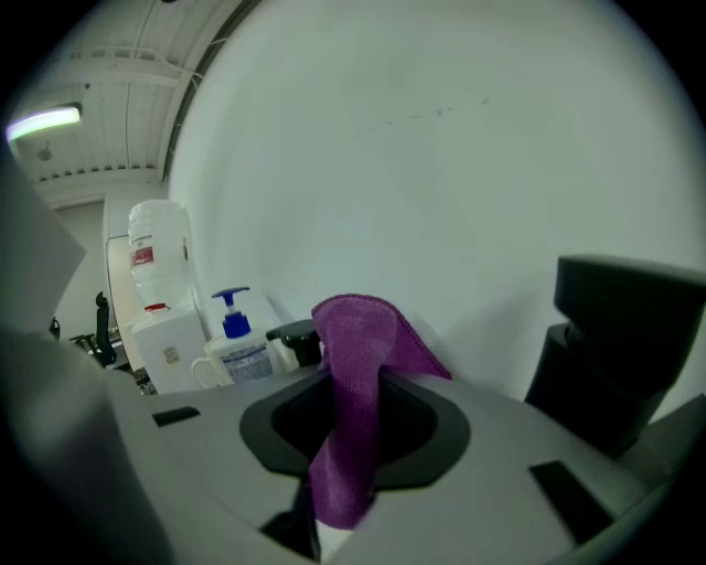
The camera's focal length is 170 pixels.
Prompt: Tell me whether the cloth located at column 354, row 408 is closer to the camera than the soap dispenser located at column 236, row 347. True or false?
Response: true

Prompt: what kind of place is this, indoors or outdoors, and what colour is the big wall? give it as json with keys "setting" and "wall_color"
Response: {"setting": "indoors", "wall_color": "white"}

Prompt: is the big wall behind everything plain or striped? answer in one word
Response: plain

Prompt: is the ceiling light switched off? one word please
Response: no

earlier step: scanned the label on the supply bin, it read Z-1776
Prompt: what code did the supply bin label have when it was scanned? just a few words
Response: it read Z-1776

